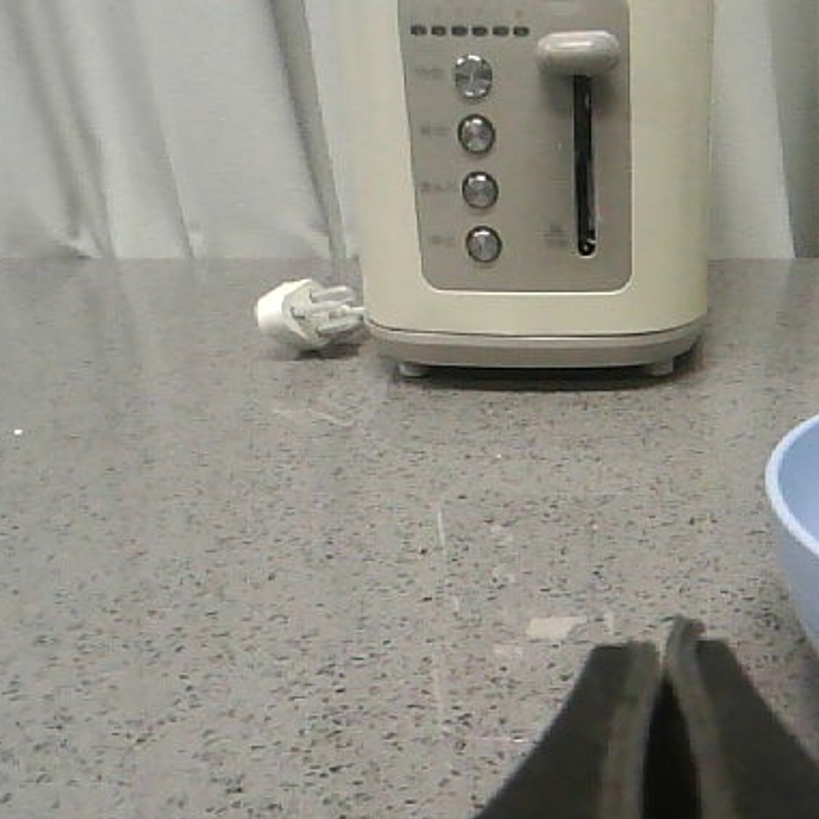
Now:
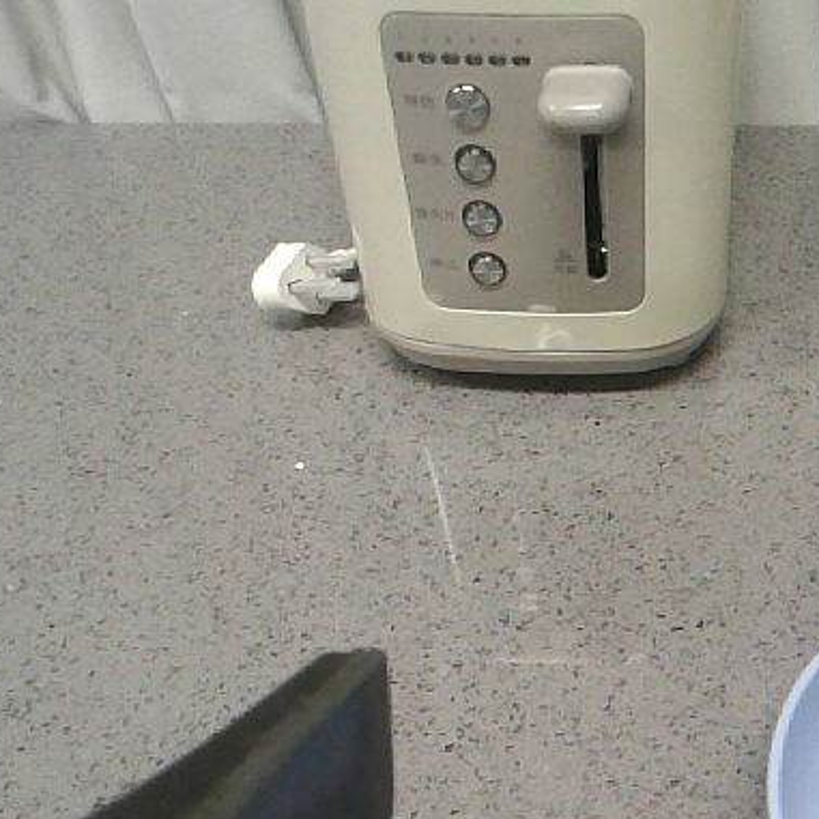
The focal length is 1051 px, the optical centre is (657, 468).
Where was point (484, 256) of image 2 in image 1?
[481, 231]
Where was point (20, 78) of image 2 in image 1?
[57, 216]
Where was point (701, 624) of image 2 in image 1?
[692, 520]
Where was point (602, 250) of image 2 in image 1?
[591, 225]
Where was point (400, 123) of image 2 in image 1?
[411, 96]
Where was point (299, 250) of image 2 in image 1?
[303, 284]
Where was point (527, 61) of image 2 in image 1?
[526, 31]
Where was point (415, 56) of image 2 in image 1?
[429, 30]
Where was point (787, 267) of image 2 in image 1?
[765, 326]
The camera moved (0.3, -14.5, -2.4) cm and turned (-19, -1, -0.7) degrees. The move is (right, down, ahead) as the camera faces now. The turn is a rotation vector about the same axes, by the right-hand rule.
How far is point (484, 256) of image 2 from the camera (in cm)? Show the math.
In image 1: (481, 231)
Lens distortion: small
With the camera's turn undone = (481, 231) rotated by (19, 1, 0.7) degrees = (481, -182)
Shift in y = -182 - 256 = -438 px
Pixels from centre = -182 - 468 = -650 px
Depth = (focal length · move down - pixels from centre · move ahead) / shift = (1051 · (-14.5) - (-650) · (-2.4)) / (-438) = (-15239.5 - 1560) / (-438) = -16799.5 / (-438) = 38.4 cm
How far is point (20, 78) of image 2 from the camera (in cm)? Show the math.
In image 1: (57, 216)
Lens distortion: small
With the camera's turn undone = (57, 216) rotated by (19, 1, 0.7) degrees = (-2, -205)
Shift in y = -205 - 78 = -283 px
Pixels from centre = -205 - 468 = -673 px
Depth = (focal length · move down - pixels from centre · move ahead) / shift = (1051 · (-14.5) - (-673) · (-2.4)) / (-283) = (-15239.5 - 1615.2) / (-283) = -16854.7 / (-283) = 59.6 cm
